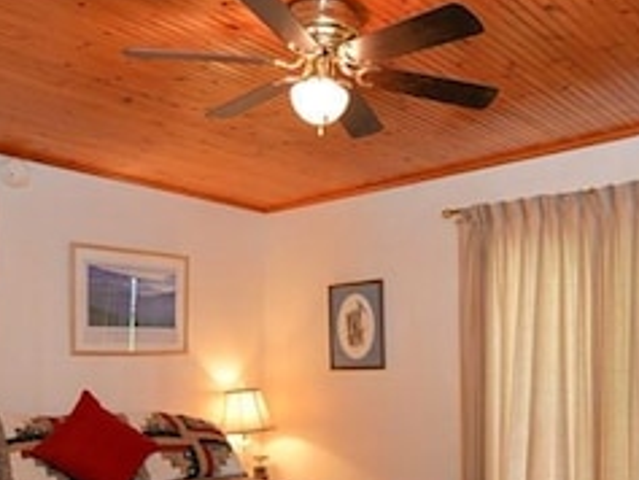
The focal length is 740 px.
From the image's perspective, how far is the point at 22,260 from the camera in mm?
4053

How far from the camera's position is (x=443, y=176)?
4280mm

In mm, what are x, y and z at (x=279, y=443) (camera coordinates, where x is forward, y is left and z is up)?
(4893, 269, -1393)

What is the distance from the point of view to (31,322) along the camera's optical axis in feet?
13.2

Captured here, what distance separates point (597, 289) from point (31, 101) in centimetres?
265

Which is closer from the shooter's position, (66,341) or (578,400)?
(578,400)

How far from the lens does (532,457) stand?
3545 millimetres

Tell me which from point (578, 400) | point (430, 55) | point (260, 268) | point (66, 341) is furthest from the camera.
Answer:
point (260, 268)

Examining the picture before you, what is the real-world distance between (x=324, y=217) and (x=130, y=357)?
1508mm

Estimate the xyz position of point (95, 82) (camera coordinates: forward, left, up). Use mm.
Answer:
(3093, 863, 584)

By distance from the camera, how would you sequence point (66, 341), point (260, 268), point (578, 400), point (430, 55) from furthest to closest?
point (260, 268) > point (66, 341) > point (578, 400) > point (430, 55)

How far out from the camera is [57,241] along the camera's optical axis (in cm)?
421

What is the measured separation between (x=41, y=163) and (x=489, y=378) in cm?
266

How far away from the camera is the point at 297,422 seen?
189 inches

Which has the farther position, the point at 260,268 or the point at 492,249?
the point at 260,268

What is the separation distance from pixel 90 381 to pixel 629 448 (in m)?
2.88

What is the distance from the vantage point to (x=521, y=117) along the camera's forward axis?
343 cm

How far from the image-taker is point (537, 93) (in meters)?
3.14

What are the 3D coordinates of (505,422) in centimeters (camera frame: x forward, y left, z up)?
(367, -96, -94)

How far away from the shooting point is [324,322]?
15.6 feet

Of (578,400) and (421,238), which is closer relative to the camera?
(578,400)

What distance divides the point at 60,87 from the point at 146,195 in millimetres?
1538

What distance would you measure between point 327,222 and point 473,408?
5.35ft
